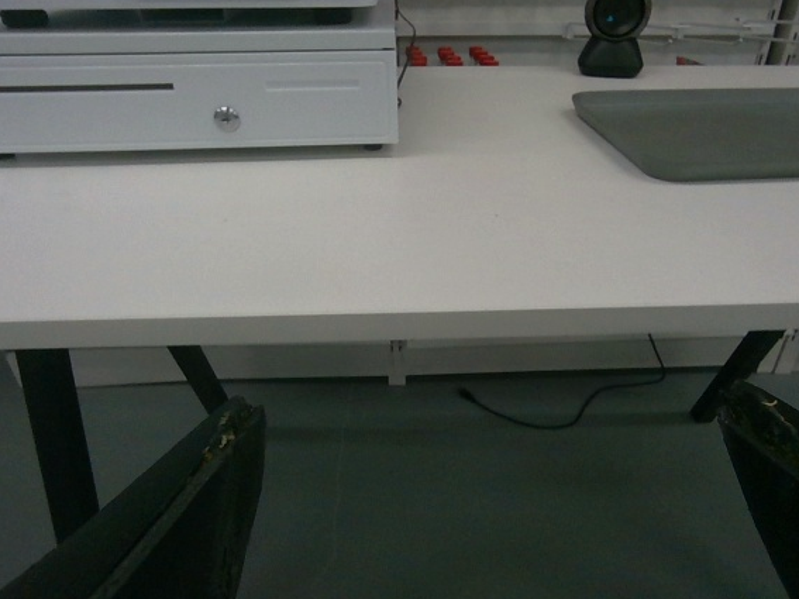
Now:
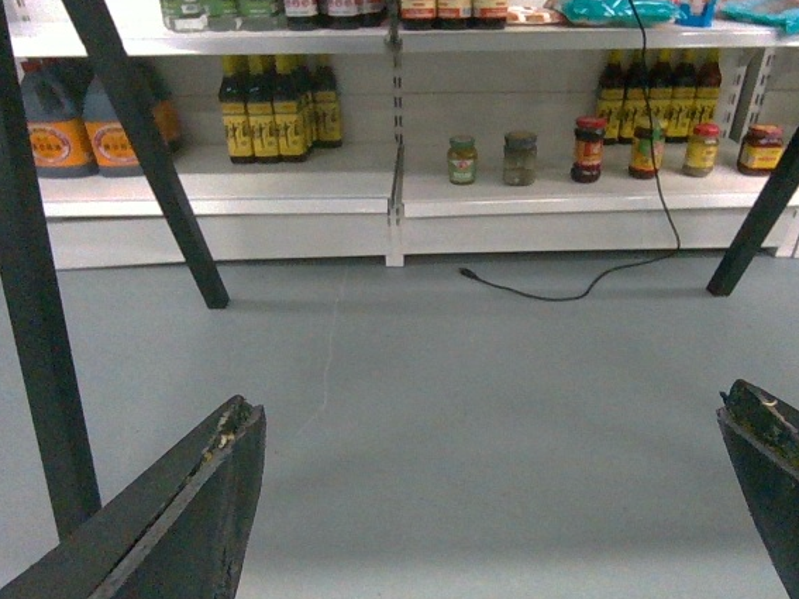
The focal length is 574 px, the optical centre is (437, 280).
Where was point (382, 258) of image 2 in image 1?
[385, 378]
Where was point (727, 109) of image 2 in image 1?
hidden
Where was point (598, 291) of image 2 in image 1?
[587, 416]
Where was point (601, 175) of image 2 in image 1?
hidden
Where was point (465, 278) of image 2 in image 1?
[464, 400]
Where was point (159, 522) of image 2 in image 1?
on the gripper
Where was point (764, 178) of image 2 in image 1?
hidden
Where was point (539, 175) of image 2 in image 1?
hidden
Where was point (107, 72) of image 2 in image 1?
hidden
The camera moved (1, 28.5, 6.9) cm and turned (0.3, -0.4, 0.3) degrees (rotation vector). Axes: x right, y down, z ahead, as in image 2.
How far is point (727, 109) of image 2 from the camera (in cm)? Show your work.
In image 1: hidden, so can't triangulate
Depth by eye ≈ 151.1 cm
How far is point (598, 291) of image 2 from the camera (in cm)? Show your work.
In image 1: (587, 416)
Lens distortion: small
Without the rotation = (587, 416) rotated by (-0.3, 0.4, -0.3) degrees = (592, 419)
Disparity in y = 419 - 291 = 128 px
Pixels from centre = 419 - 280 = 139 px
Depth = (focal length × move down - pixels from centre × move ahead) / disparity = (574 × 28.5 - 139 × 6.9) / 128 = (16359 - 959.1) / 128 = 15399.9 / 128 = 120.3 cm
